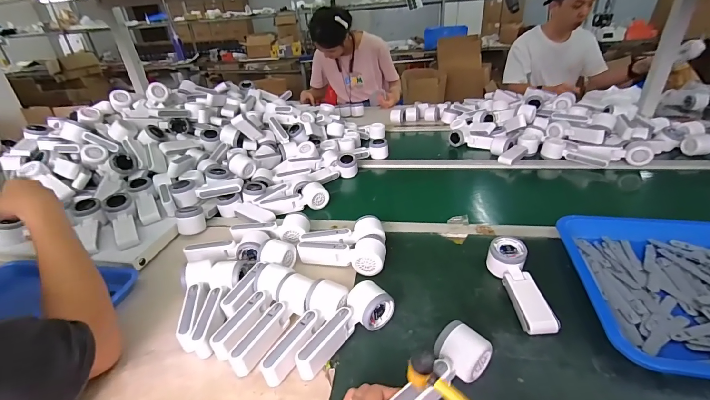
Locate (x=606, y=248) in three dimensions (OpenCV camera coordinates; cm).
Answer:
(46.0, 8.8, 59.9)

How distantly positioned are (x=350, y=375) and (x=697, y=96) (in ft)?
5.568

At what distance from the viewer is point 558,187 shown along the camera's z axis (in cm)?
102.7

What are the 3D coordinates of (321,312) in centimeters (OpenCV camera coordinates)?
(-5.0, 16.9, 49.3)

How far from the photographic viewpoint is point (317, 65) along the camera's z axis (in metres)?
1.812

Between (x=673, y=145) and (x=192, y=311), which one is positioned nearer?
(x=192, y=311)

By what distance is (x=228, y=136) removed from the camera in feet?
3.201

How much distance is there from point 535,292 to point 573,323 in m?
0.069

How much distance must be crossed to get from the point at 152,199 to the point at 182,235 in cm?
14.4

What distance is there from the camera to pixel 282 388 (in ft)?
1.424

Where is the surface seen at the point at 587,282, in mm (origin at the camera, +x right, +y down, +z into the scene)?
(361, 128, 510)

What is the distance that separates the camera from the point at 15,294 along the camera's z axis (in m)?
0.685

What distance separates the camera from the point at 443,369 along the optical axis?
396mm

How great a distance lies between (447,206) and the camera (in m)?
1.154

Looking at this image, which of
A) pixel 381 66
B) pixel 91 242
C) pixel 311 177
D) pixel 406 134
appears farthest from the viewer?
pixel 381 66

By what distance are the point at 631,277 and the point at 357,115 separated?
1220 millimetres

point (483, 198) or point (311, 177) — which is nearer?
point (311, 177)

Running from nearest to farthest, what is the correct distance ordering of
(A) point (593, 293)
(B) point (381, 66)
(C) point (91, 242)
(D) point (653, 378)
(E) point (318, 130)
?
(D) point (653, 378) < (A) point (593, 293) < (C) point (91, 242) < (E) point (318, 130) < (B) point (381, 66)

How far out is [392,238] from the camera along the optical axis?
0.695 metres

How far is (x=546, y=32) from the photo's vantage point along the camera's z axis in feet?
5.581

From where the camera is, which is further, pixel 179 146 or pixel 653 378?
pixel 179 146

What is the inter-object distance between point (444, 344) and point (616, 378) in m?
0.214

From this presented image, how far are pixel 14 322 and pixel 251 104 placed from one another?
3.210 feet
